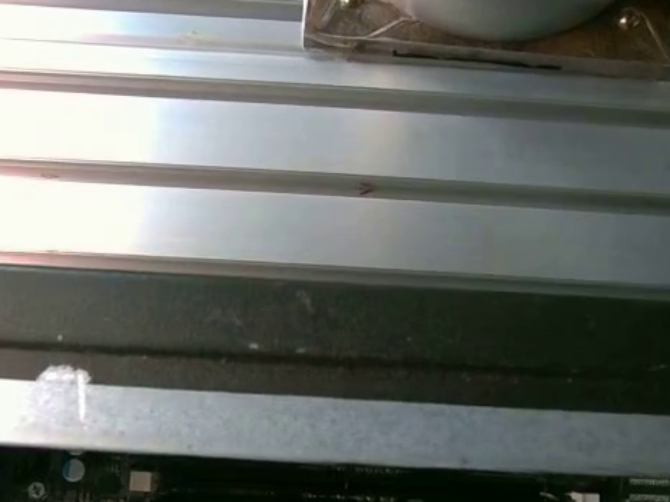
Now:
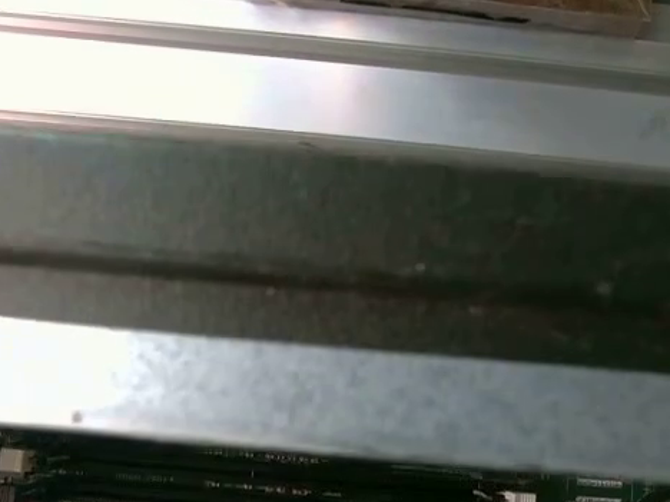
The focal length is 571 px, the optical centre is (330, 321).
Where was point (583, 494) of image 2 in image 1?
[635, 492]
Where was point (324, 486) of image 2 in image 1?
[408, 494]
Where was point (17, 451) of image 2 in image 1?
[146, 473]
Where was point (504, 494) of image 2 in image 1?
[571, 494]
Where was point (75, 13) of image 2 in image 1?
[153, 74]
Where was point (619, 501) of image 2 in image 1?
[667, 497]
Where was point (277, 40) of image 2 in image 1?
[336, 92]
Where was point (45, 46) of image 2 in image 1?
[127, 104]
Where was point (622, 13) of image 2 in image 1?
[646, 59]
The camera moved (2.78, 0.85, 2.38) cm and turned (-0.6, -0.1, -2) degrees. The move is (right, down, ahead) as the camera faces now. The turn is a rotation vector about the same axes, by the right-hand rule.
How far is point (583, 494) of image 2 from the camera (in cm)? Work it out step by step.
Same point in image 1: (635, 492)
Lens distortion: small
Corrected for the turn = (635, 492) rotated by (0.6, 0.1, 2) degrees = (629, 496)
Shift in x = 629 − 583 = 46 px
Pixels from centre = 629 − 330 = 299 px
Depth = (focal length × move right − pixels from centre × move ahead) ÷ shift = (571 × 2.78 − 299 × 2.38) ÷ 46 = (1587.38 − 711.62) ÷ 46 = 875.76 ÷ 46 = 19.0 cm
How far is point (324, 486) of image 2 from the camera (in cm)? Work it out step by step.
Same point in image 1: (408, 494)
Lens distortion: small
Corrected for the turn = (408, 494) rotated by (0.6, 0.1, 2) degrees = (403, 490)
Shift in x = 403 − 324 = 79 px
Pixels from centre = 403 − 330 = 73 px
Depth = (focal length × move right − pixels from centre × move ahead) ÷ shift = (571 × 2.78 − 73 × 2.38) ÷ 79 = (1587.38 − 173.74) ÷ 79 = 1413.64 ÷ 79 = 17.9 cm
